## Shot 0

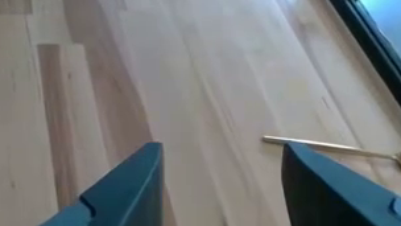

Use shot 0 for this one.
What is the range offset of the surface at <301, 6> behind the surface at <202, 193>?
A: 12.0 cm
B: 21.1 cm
B: 21.1 cm

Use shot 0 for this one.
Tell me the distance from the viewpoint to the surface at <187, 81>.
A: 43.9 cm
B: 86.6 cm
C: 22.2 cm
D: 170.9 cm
A: 43.9 cm

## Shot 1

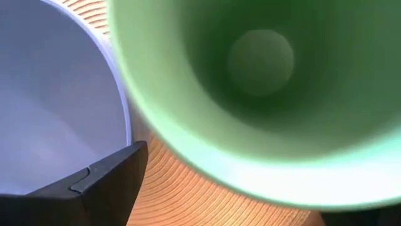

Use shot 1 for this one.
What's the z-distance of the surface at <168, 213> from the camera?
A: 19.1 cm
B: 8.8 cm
A: 19.1 cm

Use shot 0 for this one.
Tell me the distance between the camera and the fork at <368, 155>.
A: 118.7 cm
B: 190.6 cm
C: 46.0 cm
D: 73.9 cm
C: 46.0 cm

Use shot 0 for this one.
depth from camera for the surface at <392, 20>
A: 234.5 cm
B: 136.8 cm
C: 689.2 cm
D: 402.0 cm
A: 234.5 cm

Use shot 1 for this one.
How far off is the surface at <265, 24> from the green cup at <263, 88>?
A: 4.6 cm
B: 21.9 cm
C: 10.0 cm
A: 4.6 cm

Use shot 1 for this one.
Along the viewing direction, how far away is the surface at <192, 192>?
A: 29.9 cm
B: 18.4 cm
B: 18.4 cm

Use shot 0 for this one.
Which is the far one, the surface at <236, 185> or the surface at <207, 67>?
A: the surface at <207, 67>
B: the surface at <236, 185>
A: the surface at <207, 67>

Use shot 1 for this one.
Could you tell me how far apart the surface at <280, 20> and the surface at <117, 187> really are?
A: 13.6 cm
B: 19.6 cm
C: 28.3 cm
A: 13.6 cm

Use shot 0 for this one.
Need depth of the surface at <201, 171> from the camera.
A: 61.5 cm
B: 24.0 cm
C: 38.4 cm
C: 38.4 cm

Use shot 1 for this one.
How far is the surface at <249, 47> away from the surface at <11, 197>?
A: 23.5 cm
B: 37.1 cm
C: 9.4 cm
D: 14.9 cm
D: 14.9 cm

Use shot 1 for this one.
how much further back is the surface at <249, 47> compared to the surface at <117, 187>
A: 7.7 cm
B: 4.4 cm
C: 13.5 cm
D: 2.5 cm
A: 7.7 cm

